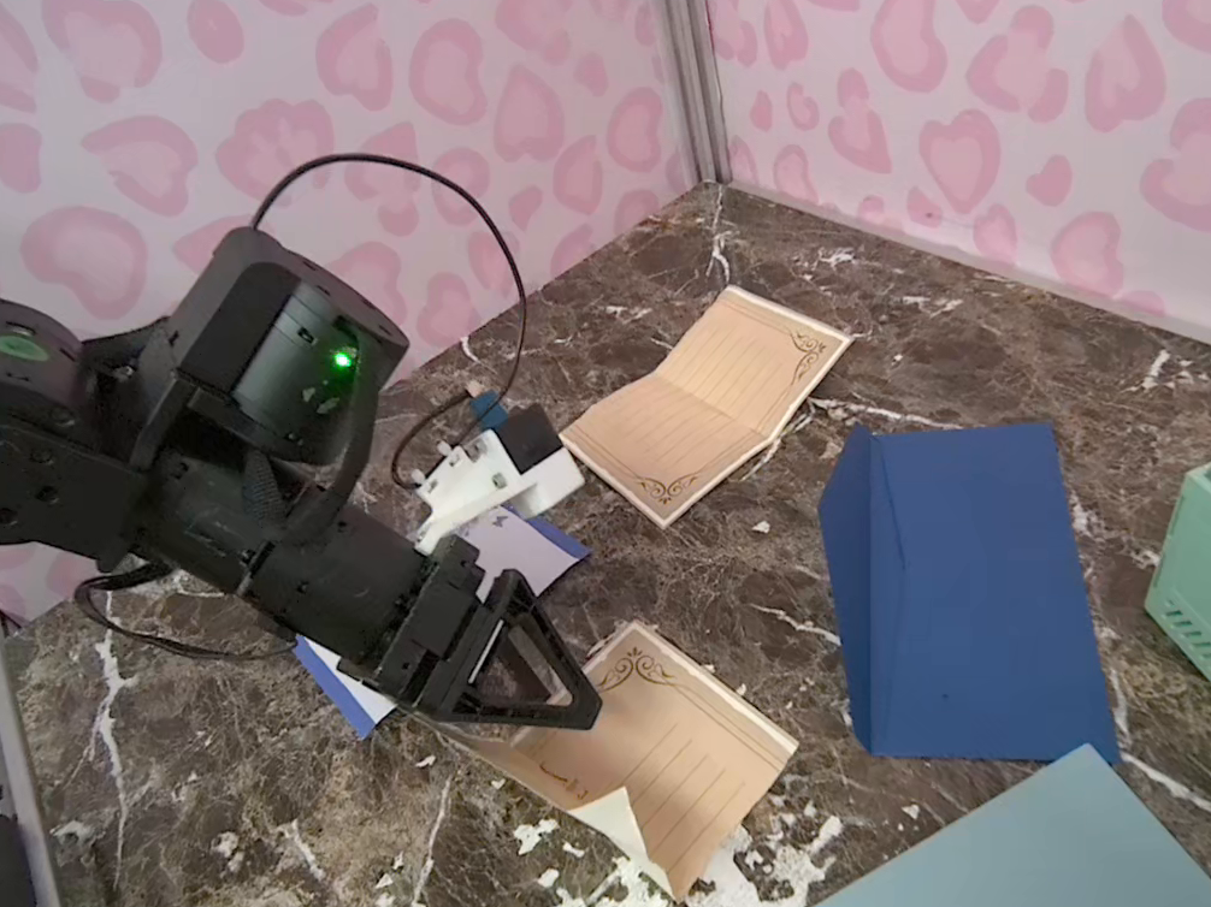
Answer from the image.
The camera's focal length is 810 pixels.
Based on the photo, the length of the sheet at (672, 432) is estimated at 18.2 centimeters.
